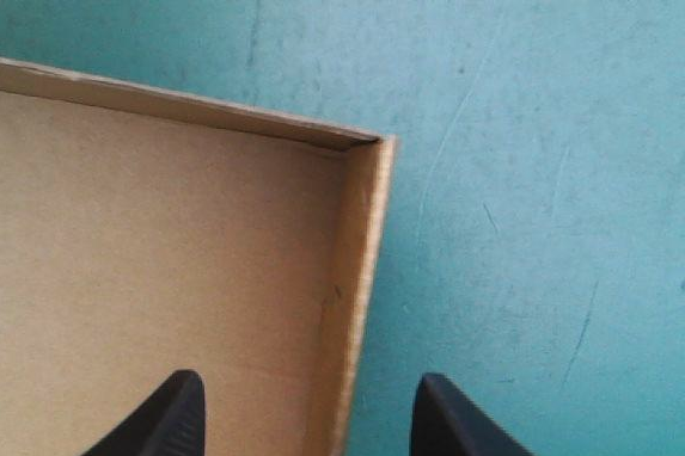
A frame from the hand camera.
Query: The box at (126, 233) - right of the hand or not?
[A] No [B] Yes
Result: [A] No
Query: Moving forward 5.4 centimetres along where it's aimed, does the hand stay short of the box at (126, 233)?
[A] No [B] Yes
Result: [B] Yes
